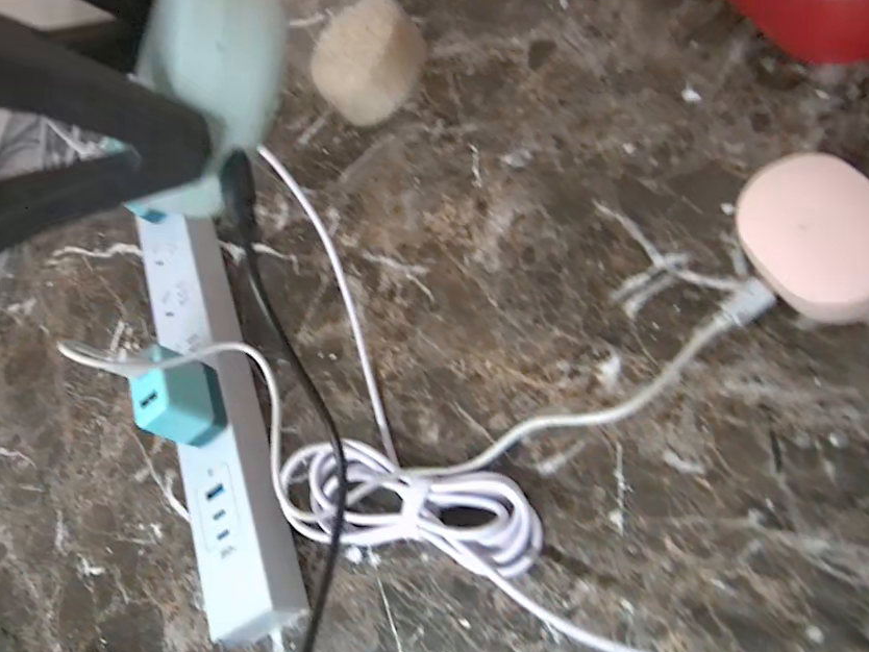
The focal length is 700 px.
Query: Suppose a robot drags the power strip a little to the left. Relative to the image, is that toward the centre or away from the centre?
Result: away from the centre
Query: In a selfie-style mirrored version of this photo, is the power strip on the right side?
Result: yes
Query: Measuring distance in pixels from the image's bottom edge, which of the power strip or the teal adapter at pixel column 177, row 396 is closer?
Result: the power strip
